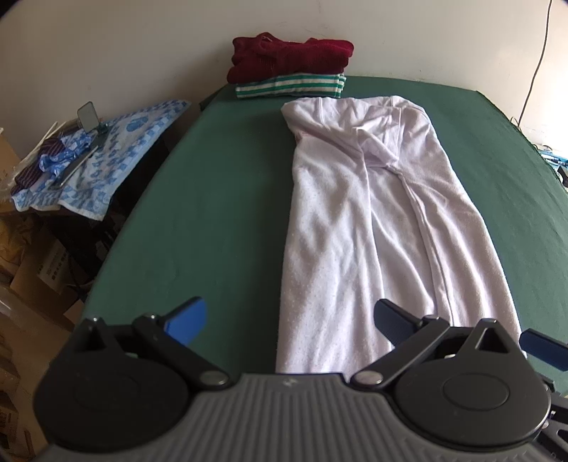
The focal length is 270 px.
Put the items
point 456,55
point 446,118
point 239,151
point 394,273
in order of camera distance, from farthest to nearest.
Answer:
point 456,55
point 446,118
point 239,151
point 394,273

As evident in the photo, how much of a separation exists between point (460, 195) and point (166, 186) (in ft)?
1.377

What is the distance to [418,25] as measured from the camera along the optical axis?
500 mm

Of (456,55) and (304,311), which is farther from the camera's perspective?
(456,55)

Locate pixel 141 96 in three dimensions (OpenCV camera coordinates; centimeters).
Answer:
(-51.2, -47.2, 70.2)

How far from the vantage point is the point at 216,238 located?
11.74 inches

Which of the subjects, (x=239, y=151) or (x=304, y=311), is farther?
(x=239, y=151)

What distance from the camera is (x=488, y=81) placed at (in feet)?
1.861

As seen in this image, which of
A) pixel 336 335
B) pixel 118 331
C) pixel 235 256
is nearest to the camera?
pixel 118 331

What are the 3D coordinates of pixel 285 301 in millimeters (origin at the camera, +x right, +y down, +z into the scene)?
(-6, 56, 228)

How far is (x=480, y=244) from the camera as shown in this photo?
9.77 inches

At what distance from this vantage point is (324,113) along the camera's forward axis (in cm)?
41.9

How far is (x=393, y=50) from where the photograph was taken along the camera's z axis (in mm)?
575

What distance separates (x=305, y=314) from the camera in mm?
214

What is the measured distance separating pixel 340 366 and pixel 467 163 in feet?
1.246

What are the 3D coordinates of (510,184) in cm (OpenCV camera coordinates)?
(36.2, -8.6, 32.5)

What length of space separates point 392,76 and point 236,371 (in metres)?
0.804

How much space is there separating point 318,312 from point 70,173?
2.227 feet

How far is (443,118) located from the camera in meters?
0.464

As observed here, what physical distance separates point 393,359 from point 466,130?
0.554 metres

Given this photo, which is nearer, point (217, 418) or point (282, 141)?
point (217, 418)

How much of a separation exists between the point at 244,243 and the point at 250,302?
0.073 m

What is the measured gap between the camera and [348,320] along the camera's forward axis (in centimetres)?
21.5
